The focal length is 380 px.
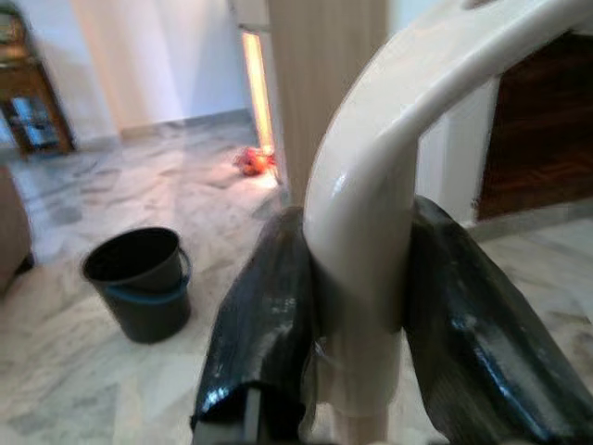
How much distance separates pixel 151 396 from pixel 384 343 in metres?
1.066

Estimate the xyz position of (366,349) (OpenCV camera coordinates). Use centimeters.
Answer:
(1.5, 2.9, 8.3)

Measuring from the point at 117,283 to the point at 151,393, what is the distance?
0.305 m

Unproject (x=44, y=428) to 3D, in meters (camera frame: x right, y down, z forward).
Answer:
(-0.627, 0.527, 0.934)

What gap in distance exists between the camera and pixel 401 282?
0.074m

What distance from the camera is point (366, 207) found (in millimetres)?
62

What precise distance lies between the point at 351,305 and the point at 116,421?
1.088 m

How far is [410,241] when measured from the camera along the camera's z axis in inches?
2.87

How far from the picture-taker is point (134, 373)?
1032mm

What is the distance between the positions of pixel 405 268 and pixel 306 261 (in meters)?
0.019

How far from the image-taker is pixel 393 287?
7.3 cm

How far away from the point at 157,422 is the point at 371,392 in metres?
1.009

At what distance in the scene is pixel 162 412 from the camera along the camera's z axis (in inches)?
36.89

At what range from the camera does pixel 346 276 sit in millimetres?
70

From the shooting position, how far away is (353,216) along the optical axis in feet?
0.207

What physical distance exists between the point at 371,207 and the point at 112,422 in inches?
43.66

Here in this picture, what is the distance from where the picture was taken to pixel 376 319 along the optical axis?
7.7 cm

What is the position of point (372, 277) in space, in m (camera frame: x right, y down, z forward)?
(0.014, 0.011, 0.070)
